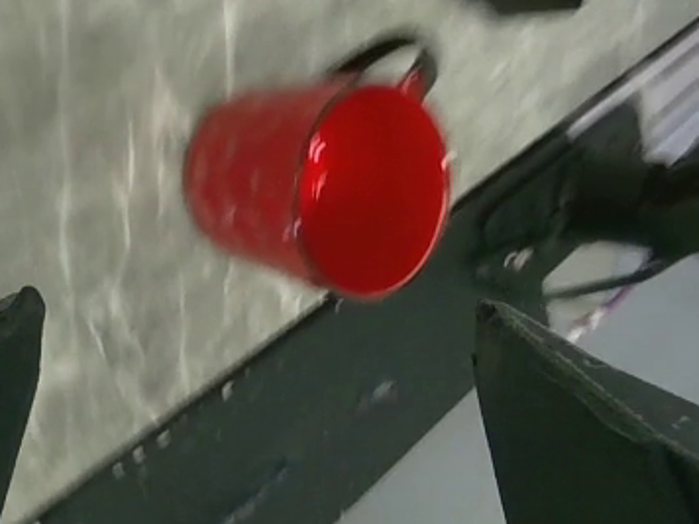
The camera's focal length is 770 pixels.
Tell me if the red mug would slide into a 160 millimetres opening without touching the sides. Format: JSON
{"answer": true}

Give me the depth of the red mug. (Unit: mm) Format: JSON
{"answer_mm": 367}

